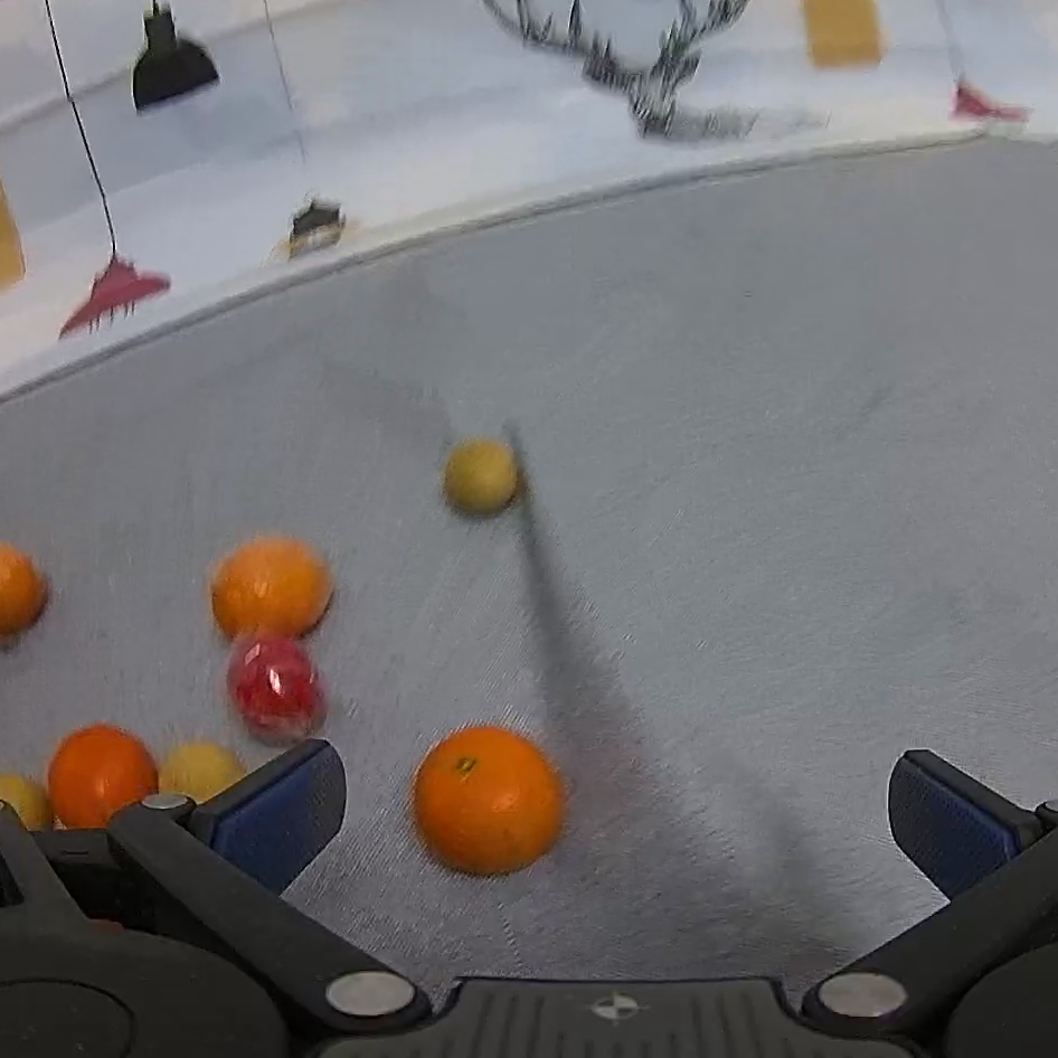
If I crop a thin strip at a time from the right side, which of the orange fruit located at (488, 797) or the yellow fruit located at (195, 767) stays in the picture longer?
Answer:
the yellow fruit
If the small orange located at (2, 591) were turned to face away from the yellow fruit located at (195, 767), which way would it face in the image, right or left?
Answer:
left
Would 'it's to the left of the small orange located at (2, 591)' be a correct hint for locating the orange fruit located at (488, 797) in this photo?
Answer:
no
